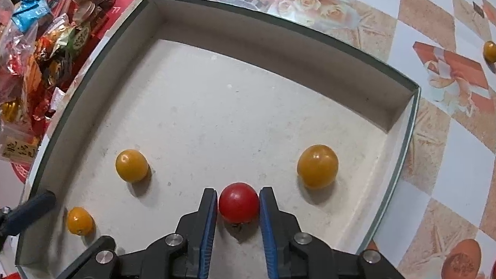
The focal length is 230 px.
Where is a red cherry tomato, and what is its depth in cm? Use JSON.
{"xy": [238, 200], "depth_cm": 11.1}
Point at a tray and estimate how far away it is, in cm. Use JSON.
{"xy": [220, 92], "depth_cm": 15.3}
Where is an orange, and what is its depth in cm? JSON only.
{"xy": [80, 222], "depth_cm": 13.2}
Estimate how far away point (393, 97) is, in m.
0.115
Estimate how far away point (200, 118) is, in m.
0.151
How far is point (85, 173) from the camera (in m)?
0.159
